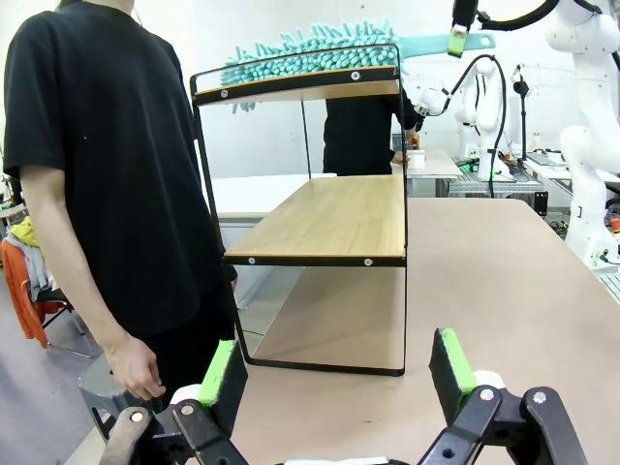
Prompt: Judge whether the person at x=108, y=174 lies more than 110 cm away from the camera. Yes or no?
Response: no

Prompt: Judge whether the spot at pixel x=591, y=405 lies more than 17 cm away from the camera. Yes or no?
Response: yes

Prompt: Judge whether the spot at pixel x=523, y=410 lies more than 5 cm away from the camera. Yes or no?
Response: yes

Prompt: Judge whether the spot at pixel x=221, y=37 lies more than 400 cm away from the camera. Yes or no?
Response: no

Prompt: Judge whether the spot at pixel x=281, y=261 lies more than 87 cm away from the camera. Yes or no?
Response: no

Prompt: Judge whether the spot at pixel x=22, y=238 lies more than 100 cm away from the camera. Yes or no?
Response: yes

